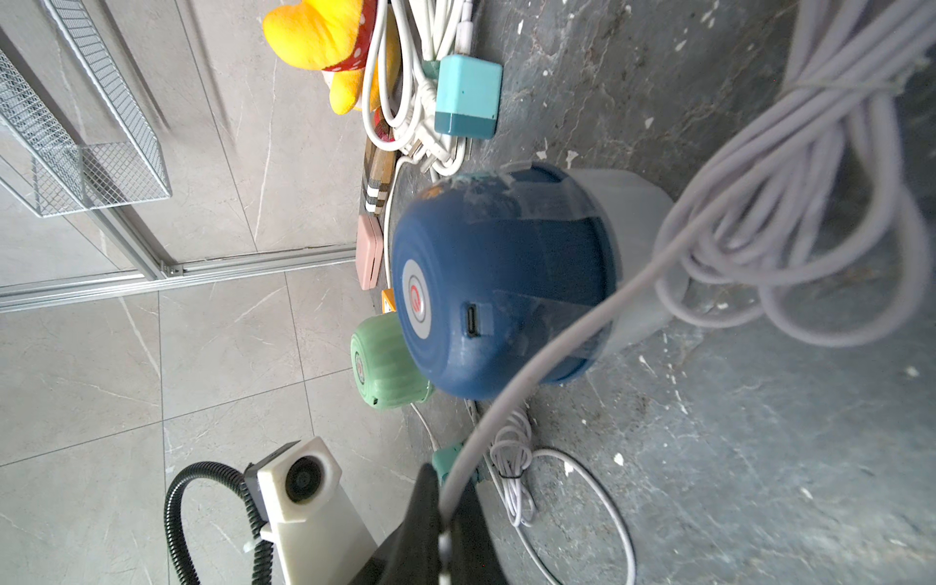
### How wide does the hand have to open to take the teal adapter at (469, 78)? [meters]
Somewhere near 0.04 meters.

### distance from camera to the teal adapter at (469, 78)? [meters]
Depth: 0.21 meters.

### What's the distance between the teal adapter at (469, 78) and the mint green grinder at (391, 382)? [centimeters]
Approximately 22 centimeters.

